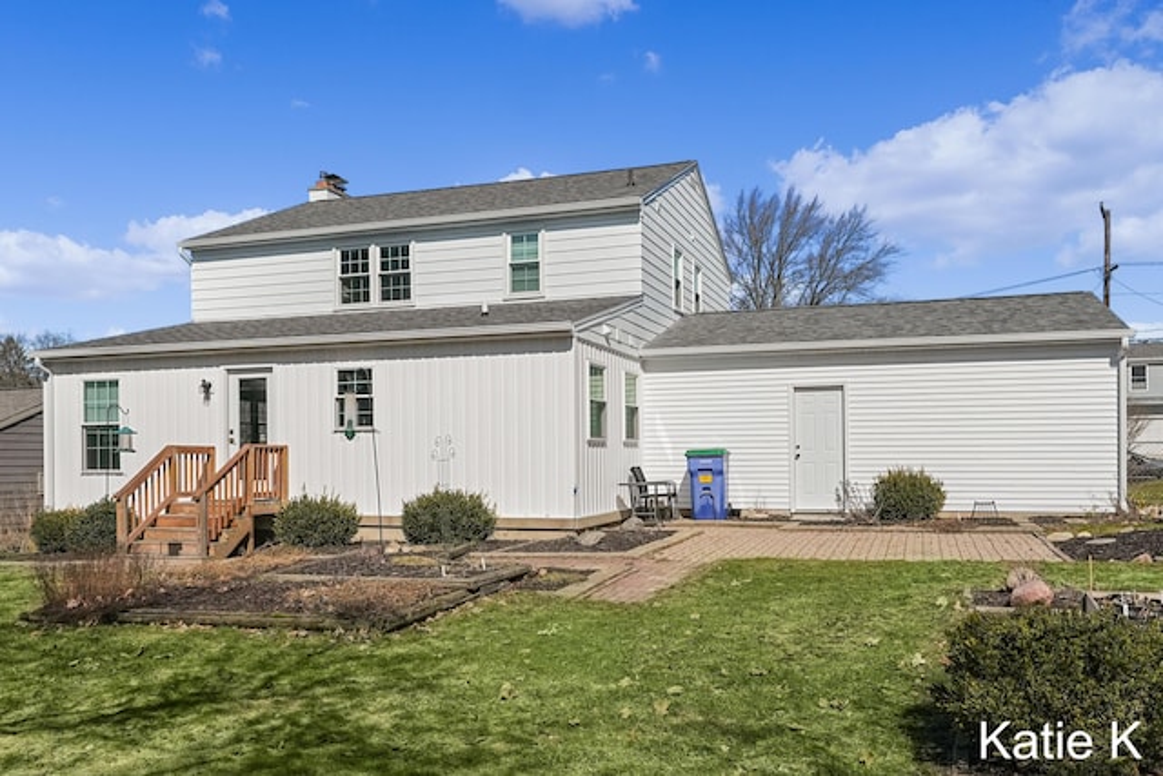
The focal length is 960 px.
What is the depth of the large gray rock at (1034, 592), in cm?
742.8
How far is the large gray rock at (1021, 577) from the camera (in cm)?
853.1
